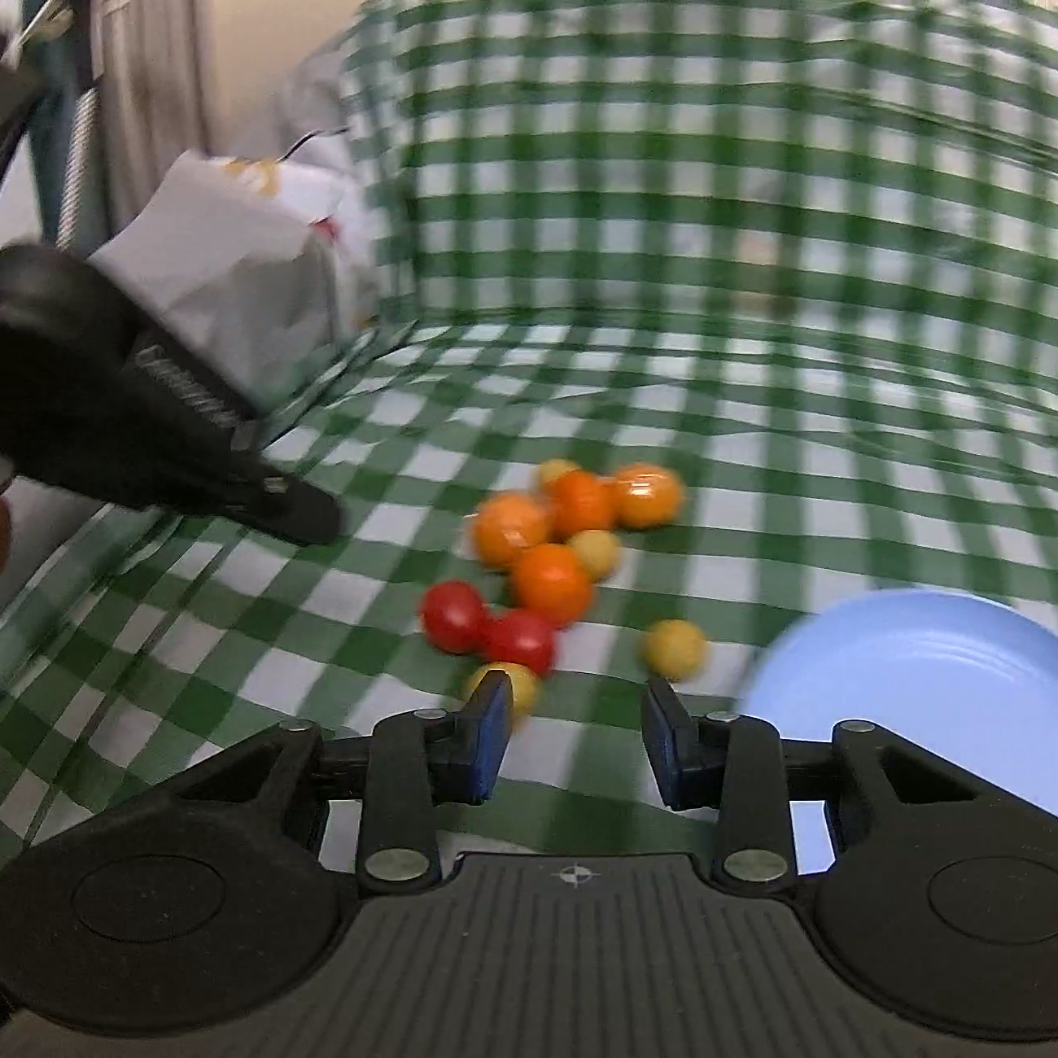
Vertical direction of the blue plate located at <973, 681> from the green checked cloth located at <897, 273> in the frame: down
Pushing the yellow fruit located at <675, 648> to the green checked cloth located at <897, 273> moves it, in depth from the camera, farther
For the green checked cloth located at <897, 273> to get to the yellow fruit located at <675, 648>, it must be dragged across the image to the left.
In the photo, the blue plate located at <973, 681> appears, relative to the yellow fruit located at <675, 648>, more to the right.
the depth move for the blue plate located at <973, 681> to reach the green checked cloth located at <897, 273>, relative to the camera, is farther
